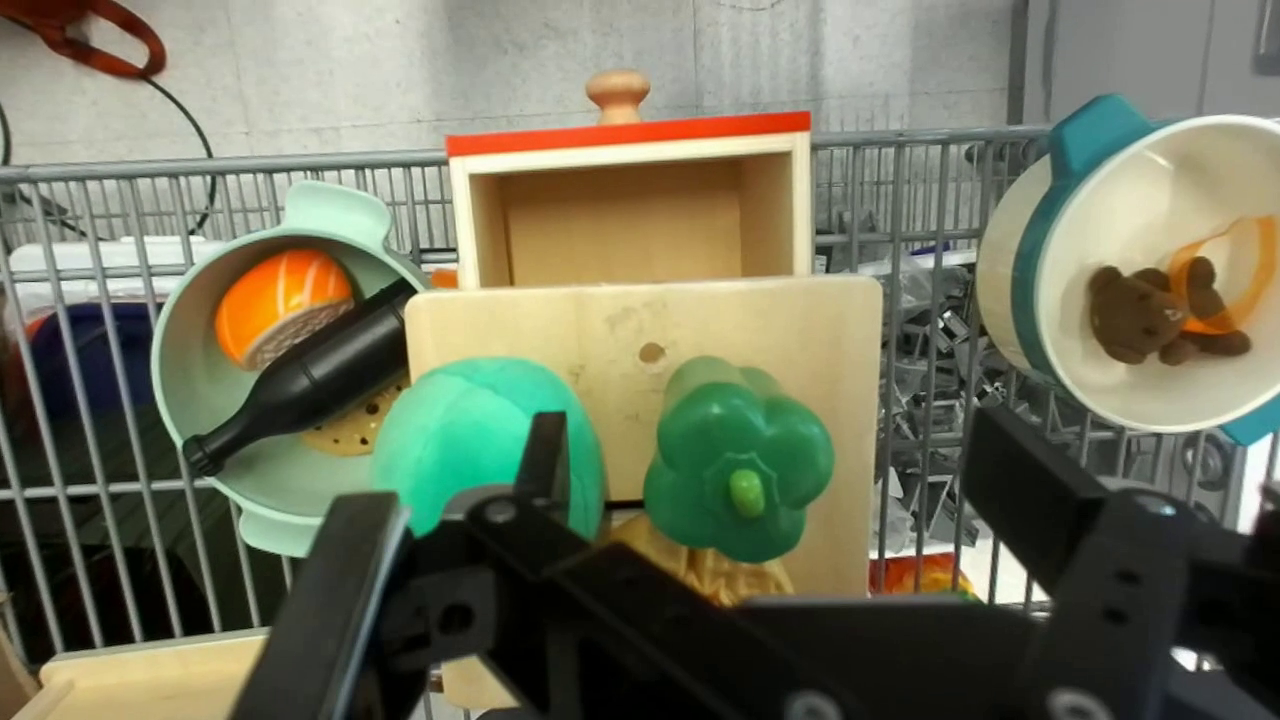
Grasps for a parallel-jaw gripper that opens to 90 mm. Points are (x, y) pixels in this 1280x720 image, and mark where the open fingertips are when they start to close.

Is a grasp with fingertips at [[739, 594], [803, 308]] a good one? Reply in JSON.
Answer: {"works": true}

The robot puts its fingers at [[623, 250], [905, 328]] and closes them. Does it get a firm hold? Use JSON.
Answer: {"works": false, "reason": "misses"}

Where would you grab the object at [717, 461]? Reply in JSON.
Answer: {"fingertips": [[610, 427], [837, 472]]}

